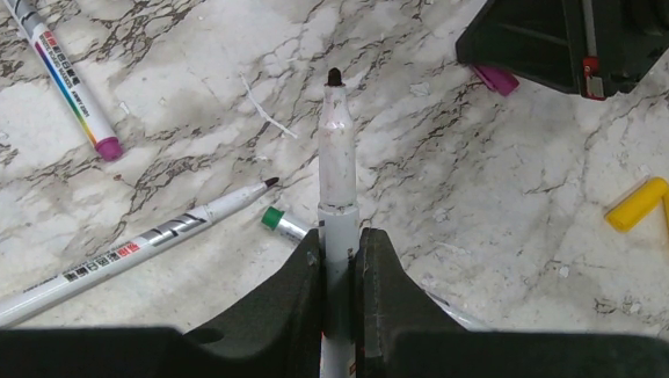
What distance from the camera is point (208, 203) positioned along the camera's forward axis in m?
0.234

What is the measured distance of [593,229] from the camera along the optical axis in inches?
10.45

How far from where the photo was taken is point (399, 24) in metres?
0.272

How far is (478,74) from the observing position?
272 millimetres

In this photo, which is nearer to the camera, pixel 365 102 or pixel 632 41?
pixel 632 41

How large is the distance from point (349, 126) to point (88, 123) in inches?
6.44

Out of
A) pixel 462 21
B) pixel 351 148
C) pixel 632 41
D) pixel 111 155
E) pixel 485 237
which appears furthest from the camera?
pixel 462 21

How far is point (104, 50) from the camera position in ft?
0.807

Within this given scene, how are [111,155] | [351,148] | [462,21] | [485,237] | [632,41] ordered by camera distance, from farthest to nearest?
1. [462,21]
2. [485,237]
3. [111,155]
4. [632,41]
5. [351,148]

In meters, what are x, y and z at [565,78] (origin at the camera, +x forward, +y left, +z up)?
(0.215, -0.103, 0.049)

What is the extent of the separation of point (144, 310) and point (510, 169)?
7.58 inches

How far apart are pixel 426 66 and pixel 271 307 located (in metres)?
0.211

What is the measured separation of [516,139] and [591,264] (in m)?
0.079

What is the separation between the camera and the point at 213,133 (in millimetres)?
245

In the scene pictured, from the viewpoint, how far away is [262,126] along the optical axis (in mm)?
250

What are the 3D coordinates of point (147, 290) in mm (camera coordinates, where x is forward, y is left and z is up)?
(227, 81, -44)

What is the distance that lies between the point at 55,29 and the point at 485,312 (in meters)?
0.249

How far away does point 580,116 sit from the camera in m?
0.278

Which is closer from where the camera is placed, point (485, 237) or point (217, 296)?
point (217, 296)

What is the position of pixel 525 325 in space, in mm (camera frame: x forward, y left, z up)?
(249, -97, -69)

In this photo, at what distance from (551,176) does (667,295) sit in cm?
9.2

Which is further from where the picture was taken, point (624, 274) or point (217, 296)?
point (624, 274)

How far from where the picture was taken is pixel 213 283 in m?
0.232
